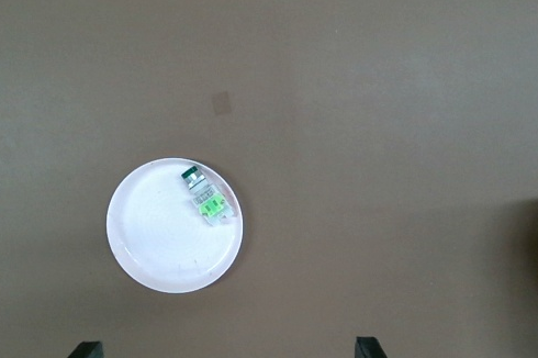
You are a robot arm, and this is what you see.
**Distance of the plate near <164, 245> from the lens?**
59 centimeters.

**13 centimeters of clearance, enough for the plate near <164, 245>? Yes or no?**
No.

